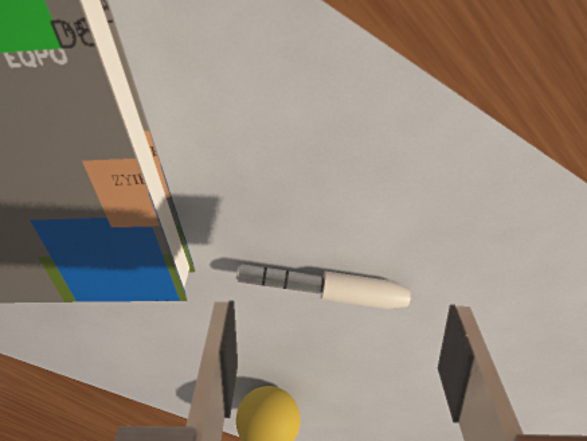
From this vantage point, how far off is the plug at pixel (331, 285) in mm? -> Its depth is about 181 mm.
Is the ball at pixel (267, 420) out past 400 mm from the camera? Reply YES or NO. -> NO
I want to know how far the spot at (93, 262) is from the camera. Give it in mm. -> I'd say 172 mm.
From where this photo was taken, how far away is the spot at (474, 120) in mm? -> 144 mm, roughly.
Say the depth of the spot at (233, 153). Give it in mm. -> 157 mm from the camera.
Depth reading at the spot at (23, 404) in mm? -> It's about 270 mm away.
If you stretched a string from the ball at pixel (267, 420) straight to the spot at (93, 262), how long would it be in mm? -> I get 100 mm.
